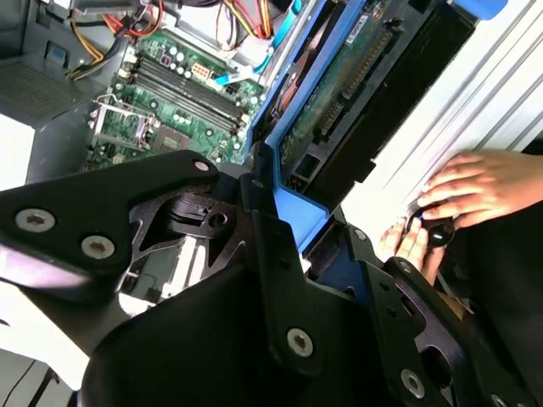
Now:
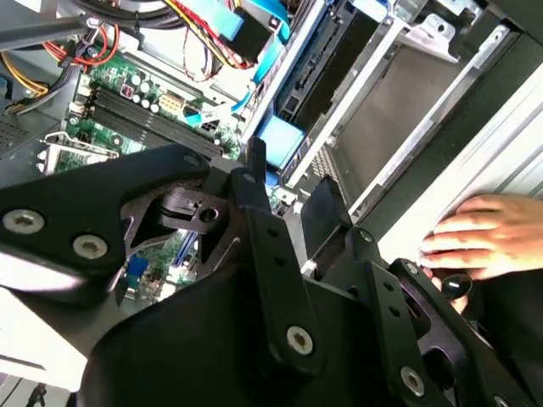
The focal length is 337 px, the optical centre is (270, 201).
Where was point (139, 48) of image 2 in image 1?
[176, 25]
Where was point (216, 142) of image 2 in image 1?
[237, 104]
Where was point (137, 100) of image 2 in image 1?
[173, 67]
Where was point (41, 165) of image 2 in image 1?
[92, 123]
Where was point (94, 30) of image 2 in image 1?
[143, 8]
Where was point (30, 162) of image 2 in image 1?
[84, 120]
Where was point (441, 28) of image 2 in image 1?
out of view
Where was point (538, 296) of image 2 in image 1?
[515, 253]
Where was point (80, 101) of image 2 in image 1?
[127, 67]
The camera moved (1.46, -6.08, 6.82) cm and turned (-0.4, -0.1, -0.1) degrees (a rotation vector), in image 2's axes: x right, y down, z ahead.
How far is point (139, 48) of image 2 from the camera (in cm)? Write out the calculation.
Match in image 1: (176, 25)
Lens distortion: small
With the camera's turn undone = (176, 25) rotated by (0.4, 0.1, 0.1) degrees = (177, 22)
Shift in x = 177 - 139 = 38 px
Pixels from centre = 177 - 270 = -93 px
Depth = (focal length × move right - pixels from centre × move ahead) / shift = (337 × 1.46 - (-93) × 6.82) / 38 = (492.02 - (-634.26)) / 38 = 1126.28 / 38 = 29.6 cm
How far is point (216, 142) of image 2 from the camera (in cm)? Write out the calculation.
Match in image 1: (237, 104)
Lens distortion: small
With the camera's turn undone = (237, 104) rotated by (0.4, 0.1, 0.1) degrees = (238, 101)
Shift in y = 101 - 142 = -41 px
Pixels from centre = 101 - 201 = -100 px
Depth = (focal length × move down - pixels from centre × move ahead) / shift = (337 × (-6.08) - (-100) × 6.82) / (-41) = (-2048.96 - (-682)) / (-41) = -1366.96 / (-41) = 33.3 cm
